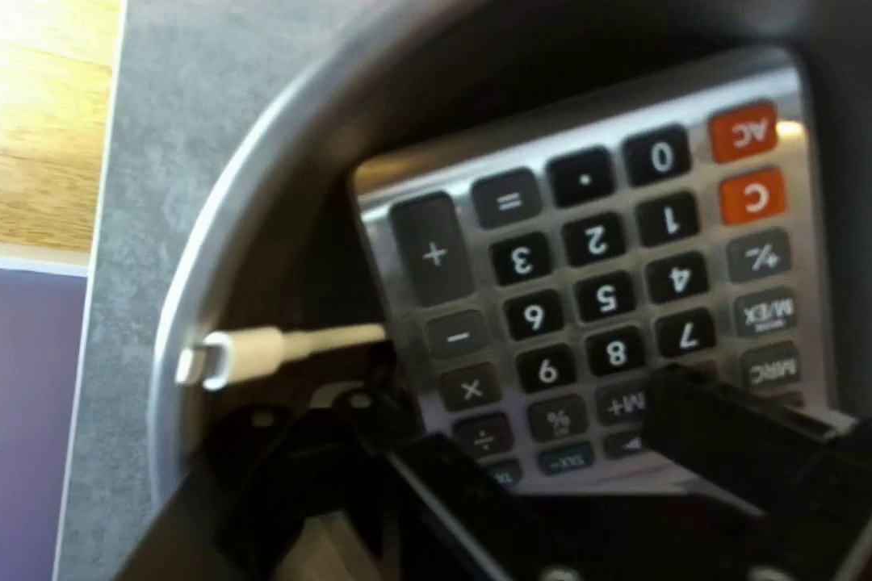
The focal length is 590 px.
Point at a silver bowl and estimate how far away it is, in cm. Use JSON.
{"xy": [216, 219], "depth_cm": 10.2}
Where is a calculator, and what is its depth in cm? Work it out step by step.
Position in the image: (579, 270)
Opposite edges: (406, 368), (818, 248)
Span in the image = √((818 - 406)² + (368 - 248)²) = 429 px
Physical span ≈ 9.7 cm
Distance = focal length · physical span / span in the image = 590 · 9.7 / 429 = 13.3 cm
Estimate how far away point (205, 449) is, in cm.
10.6
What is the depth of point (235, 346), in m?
0.105
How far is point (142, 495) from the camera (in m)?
0.171
